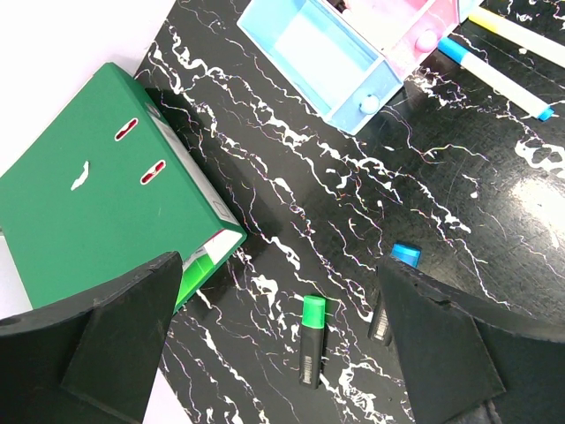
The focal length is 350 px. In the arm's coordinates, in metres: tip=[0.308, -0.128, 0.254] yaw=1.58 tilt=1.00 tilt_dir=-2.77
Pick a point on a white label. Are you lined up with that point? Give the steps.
White label: at (213, 198)
Going straight down, the gripper lands at: (392, 243)
Gap right in the picture ~ -0.210 m
Gap up in the picture ~ 0.051 m
Picture right, in the arm's axes = (cos(yaw), sin(yaw)) = (cos(1.58), sin(1.58)) = (-0.009, 1.000)
Picture up, in the arm's axes = (-sin(yaw), cos(yaw)) = (-1.000, -0.009)
Move = gap right * picture right + gap up * picture up = -0.210 * (-0.009, 1.000) + 0.051 * (-1.000, -0.009) = (-0.049, -0.210) m
Target = tip + move = (0.308, -0.128) + (-0.049, -0.210) = (0.259, -0.338) m
Length of the move = sqrt((-0.049)**2 + (-0.210)**2) = 0.216 m
Lined up (within 0.02 m)? 0.216 >= 0.02, so no
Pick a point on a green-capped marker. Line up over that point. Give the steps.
Green-capped marker: at (314, 305)
Going straight down, the gripper lands at: (392, 243)
Gap right in the picture ~ -0.083 m
Gap up in the picture ~ -0.071 m
Picture right, in the arm's axes = (cos(yaw), sin(yaw)) = (cos(1.58), sin(1.58)) = (-0.009, 1.000)
Picture up, in the arm's axes = (-sin(yaw), cos(yaw)) = (-1.000, -0.009)
Move = gap right * picture right + gap up * picture up = -0.083 * (-0.009, 1.000) + (-0.071) * (-1.000, -0.009) = (0.072, -0.082) m
Target = tip + move = (0.308, -0.128) + (0.072, -0.082) = (0.380, -0.210) m
Length of the move = sqrt(0.072**2 + (-0.082)**2) = 0.109 m
Lined up to begin with (within 0.02 m)? 0.109 >= 0.02, so no
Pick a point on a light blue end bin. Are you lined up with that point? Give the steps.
Light blue end bin: at (334, 68)
Going straight down, the gripper lands at: (392, 243)
Gap right in the picture ~ -0.063 m
Gap up in the picture ~ 0.199 m
Picture right, in the arm's axes = (cos(yaw), sin(yaw)) = (cos(1.58), sin(1.58)) = (-0.009, 1.000)
Picture up, in the arm's axes = (-sin(yaw), cos(yaw)) = (-1.000, -0.009)
Move = gap right * picture right + gap up * picture up = -0.063 * (-0.009, 1.000) + 0.199 * (-1.000, -0.009) = (-0.198, -0.065) m
Target = tip + move = (0.308, -0.128) + (-0.198, -0.065) = (0.110, -0.193) m
Length of the move = sqrt((-0.198)**2 + (-0.065)**2) = 0.208 m
Lined up (within 0.02 m)? 0.208 >= 0.02, so no
